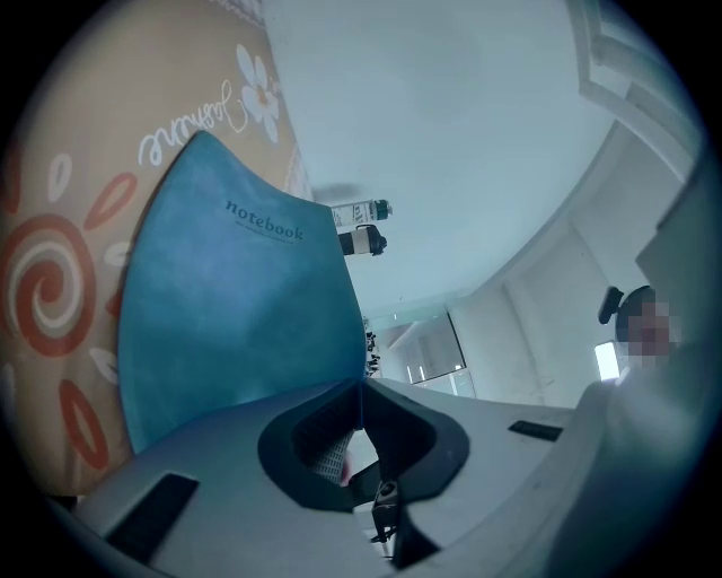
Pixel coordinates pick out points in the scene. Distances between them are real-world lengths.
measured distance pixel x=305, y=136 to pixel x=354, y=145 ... 5.9 in
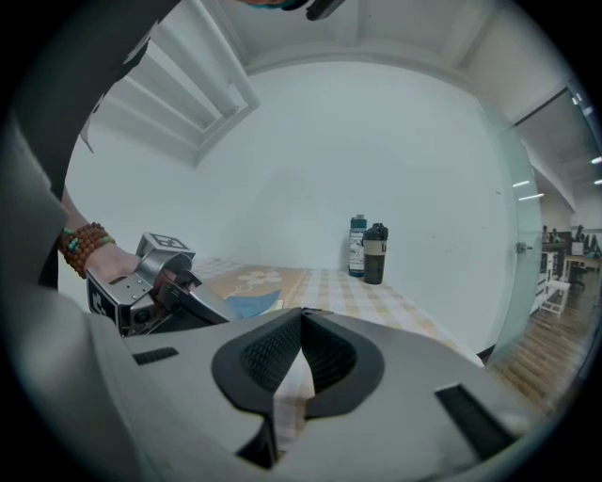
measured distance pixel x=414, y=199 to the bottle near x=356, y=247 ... 17.0 in
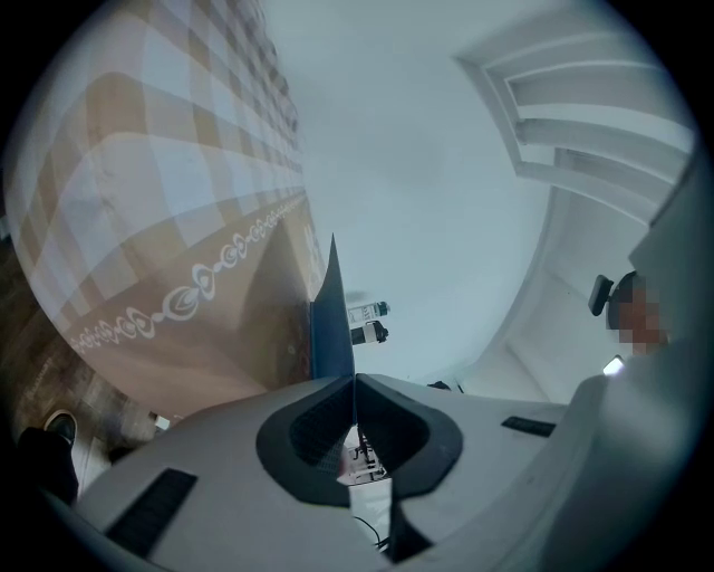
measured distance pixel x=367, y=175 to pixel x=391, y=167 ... 4.0 in
